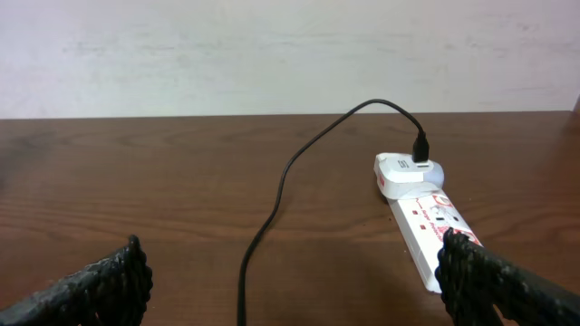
Relative to the gripper, how far over to the left or right is the white adapter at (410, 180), in centimeters?

Right by 13.3 centimetres.

For this image, determine the depth of the white adapter. Use centimeters.

32.2 centimetres.

